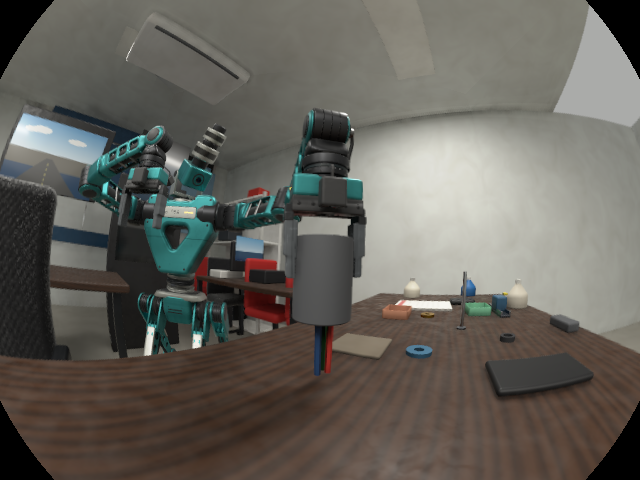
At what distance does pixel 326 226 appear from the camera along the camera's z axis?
9.760 ft

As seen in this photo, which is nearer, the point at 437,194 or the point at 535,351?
the point at 535,351

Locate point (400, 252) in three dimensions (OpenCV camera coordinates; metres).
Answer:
(0.946, 0.147, 2.416)

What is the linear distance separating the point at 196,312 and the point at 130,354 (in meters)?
1.530

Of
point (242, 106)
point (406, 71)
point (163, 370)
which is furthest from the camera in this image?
point (242, 106)

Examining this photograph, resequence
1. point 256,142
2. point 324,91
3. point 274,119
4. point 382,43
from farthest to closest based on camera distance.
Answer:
point 256,142, point 274,119, point 324,91, point 382,43

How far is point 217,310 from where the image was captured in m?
0.720

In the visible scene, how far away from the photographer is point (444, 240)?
7.094ft

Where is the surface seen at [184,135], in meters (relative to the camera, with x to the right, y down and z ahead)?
(-2.331, -1.798, 2.900)

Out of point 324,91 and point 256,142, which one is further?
point 256,142

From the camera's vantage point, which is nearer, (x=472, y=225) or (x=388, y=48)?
(x=388, y=48)

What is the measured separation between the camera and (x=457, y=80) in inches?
63.84

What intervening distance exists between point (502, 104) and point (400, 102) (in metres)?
1.466

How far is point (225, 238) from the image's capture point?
3.042m

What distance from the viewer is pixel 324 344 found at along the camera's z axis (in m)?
0.310

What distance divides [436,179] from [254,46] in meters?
2.509

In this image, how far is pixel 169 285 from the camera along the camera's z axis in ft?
2.237

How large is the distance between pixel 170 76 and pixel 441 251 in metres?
3.668

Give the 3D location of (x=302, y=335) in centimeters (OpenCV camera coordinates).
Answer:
(-4.7, 25.8, 54.4)

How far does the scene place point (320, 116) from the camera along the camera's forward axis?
0.265 m

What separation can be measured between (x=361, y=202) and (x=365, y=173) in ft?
8.808

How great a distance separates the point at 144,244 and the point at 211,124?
2178 millimetres

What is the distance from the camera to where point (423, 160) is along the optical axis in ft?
7.791
